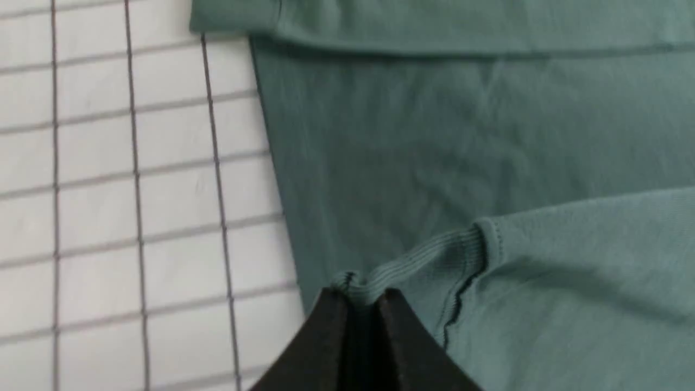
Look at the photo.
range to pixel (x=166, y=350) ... 11 in.
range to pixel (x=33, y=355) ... 11 in.
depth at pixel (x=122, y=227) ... 12 in.
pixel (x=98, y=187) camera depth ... 12 in.
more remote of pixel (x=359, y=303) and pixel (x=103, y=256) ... Pixel (x=103, y=256).
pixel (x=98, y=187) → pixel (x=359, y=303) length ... 10 in.
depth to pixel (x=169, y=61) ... 13 in.
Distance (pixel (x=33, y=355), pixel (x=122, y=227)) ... 3 in.
